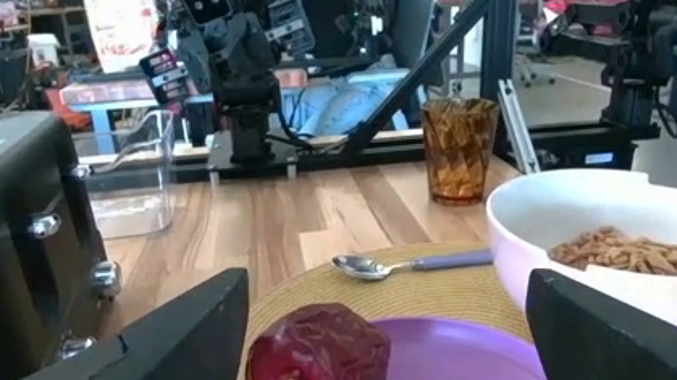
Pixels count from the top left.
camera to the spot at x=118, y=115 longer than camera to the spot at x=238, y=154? Yep
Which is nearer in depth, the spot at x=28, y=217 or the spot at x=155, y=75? The spot at x=28, y=217
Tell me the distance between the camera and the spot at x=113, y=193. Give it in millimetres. 710 mm
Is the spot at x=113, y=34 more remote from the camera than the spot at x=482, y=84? Yep
